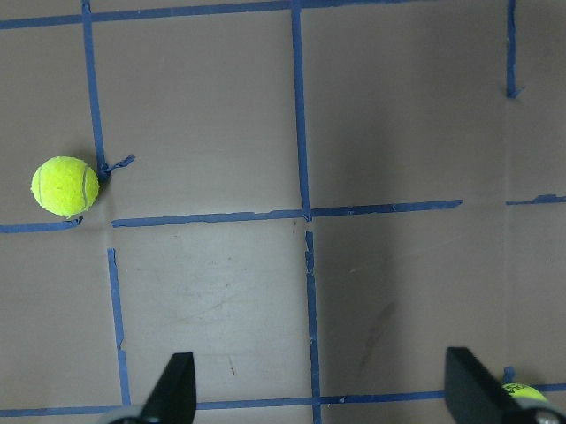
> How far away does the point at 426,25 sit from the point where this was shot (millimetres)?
464
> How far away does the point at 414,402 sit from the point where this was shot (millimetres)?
514
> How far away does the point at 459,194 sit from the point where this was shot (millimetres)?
485
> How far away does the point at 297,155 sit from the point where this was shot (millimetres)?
482
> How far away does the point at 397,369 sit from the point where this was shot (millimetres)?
509
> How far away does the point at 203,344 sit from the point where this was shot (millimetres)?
508
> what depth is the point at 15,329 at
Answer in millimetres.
508
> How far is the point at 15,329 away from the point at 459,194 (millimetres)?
569
